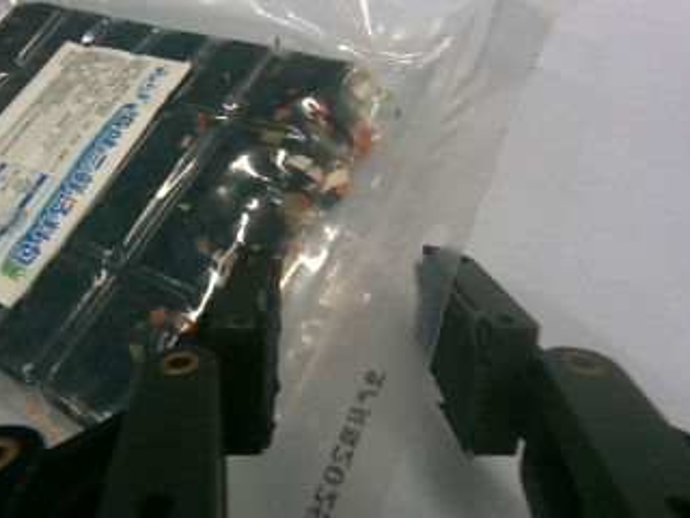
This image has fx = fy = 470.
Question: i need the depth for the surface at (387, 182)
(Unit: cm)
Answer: 14.5 cm

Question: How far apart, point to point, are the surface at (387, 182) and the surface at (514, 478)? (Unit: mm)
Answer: 85 mm

